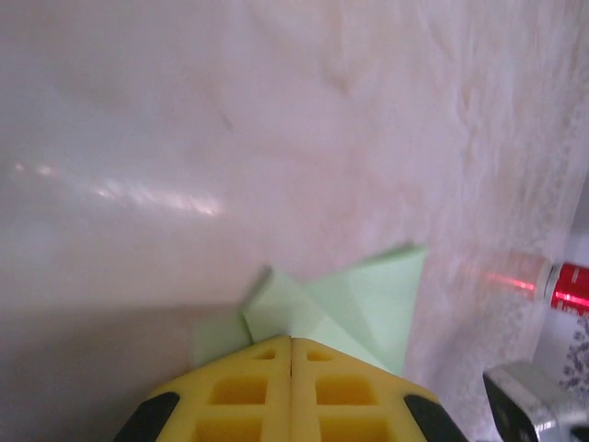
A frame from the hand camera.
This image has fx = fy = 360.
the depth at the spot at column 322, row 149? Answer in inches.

Estimated at 3.5 inches.

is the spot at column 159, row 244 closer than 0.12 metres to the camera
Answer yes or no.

Yes

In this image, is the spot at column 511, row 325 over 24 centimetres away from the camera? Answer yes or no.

Yes

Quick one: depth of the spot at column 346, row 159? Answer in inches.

The spot at column 346, row 159 sits about 3.8 inches away.

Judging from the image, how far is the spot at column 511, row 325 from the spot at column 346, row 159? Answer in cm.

approx 33.7 centimetres

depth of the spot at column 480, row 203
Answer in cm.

19.1 centimetres from the camera.

